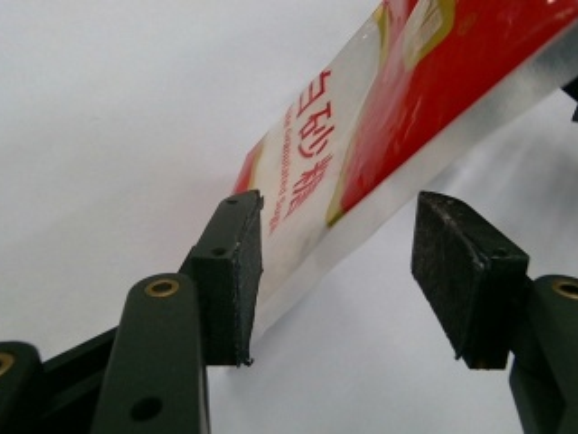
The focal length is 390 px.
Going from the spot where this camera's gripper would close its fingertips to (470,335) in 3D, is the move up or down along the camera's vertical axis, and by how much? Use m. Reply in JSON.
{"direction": "down", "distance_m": 0.022}

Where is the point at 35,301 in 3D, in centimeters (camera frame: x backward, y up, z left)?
(-18.6, -3.9, 11.9)

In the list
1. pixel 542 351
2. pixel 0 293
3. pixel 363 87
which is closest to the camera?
pixel 542 351

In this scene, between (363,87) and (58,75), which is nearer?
(363,87)

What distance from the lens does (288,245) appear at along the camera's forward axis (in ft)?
0.39

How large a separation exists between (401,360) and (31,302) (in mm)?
204

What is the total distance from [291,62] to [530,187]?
0.26m

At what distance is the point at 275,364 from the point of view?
8.28 inches

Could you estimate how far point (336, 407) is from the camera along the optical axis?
21.0 cm

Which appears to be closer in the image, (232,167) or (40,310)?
(40,310)

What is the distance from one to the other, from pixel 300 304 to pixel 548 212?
289 millimetres

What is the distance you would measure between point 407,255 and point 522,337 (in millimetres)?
216

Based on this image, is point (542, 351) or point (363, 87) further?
point (363, 87)

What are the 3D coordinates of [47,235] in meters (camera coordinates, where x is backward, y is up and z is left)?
(-0.203, -0.010, 0.123)

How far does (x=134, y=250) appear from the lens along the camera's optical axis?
0.703ft

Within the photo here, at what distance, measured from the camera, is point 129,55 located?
283mm

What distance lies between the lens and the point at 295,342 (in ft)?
0.72

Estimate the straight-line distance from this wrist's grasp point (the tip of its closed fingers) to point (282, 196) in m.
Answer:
0.05

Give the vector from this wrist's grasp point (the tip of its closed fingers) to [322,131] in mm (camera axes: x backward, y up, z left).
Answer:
(-39, 35, 0)

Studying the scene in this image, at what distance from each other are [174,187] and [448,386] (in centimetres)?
21.2

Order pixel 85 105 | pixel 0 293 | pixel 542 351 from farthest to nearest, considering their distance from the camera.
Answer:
pixel 85 105
pixel 0 293
pixel 542 351

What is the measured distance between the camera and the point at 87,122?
24.4 centimetres

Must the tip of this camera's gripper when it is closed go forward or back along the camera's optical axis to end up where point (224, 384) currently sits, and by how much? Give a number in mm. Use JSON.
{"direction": "forward", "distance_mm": 85}

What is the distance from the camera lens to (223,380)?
7.74 inches

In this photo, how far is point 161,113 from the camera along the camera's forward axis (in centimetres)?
26.7

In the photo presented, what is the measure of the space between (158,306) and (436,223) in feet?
0.21

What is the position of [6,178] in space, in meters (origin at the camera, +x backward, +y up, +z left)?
(-0.210, 0.021, 0.149)
